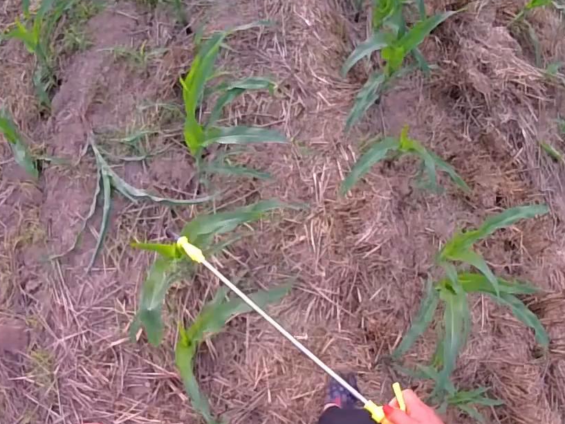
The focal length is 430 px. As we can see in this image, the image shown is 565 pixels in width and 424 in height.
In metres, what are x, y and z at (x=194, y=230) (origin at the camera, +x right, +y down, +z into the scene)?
(-0.194, 0.038, 0.935)

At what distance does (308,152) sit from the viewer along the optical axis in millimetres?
1470

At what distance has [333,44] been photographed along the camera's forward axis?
5.206 ft

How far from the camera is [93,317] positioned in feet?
3.748

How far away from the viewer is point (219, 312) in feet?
3.214

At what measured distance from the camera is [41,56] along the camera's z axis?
56.11 inches

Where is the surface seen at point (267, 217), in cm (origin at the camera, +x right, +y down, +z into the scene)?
(-4.6, 1.8, 131.8)

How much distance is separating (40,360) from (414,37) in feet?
4.780

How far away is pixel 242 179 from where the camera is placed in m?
1.306

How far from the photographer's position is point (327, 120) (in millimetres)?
1497

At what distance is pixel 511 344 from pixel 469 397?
26.2 cm

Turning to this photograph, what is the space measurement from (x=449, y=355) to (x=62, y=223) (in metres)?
1.183

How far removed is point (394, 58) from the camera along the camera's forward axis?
1205 millimetres

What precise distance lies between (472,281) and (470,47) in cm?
102.2

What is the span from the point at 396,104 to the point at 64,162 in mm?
1211

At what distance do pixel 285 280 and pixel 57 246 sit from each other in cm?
73.9

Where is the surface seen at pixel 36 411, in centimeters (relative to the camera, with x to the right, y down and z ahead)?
(-76.6, 57.7, 103.9)

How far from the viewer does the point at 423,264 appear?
131.6 centimetres
